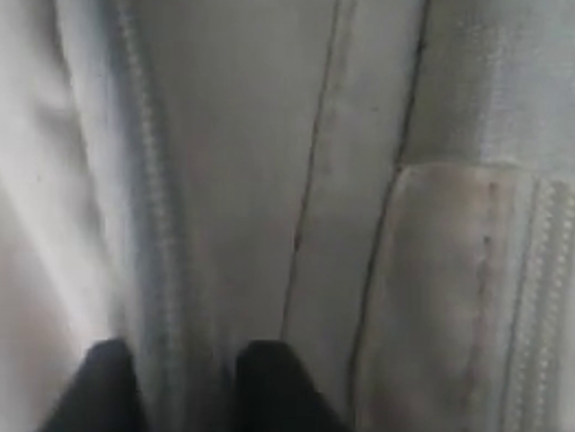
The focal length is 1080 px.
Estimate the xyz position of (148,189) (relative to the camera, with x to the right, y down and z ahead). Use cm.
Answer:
(-1.4, -0.3, 11.2)

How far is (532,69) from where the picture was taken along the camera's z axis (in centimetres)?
16.7

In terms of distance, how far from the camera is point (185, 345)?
10.9cm

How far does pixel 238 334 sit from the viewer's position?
146 millimetres

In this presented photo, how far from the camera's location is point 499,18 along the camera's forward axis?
168 mm

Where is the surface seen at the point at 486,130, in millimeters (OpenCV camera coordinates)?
(29, -13, 164)

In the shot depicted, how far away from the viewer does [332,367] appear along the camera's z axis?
0.156 m

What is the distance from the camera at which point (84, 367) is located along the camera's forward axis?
107 mm

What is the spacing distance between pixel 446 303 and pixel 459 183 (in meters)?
0.018

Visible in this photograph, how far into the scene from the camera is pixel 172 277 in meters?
0.110

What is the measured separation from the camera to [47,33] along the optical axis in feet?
0.396

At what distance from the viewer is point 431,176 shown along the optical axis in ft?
0.539

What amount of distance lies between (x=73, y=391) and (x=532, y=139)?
0.088m

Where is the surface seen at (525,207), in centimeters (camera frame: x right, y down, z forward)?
(3.4, -0.2, 16.3)
